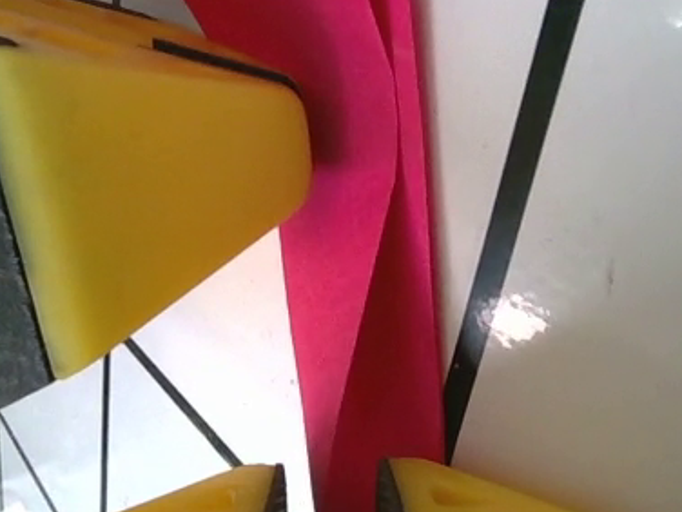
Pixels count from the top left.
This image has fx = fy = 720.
Q: How far off is point (x=601, y=0) from whoever took this picture, in centimeters?
A: Around 6.8 centimeters
Q: Depth to point (x=445, y=77), please. [centimeters]
A: Around 8.4 centimeters
Q: How far back from the lens is point (x=42, y=39), in centimeters?
A: Around 7.6 centimeters
Q: Tell me the distance between the camera and point (x=269, y=365). [centimeters]
A: Around 12.4 centimeters
Q: In terms of distance from the camera, by what margin does point (x=260, y=398) exceed point (x=345, y=423), in centimeters?
A: Around 2.6 centimeters
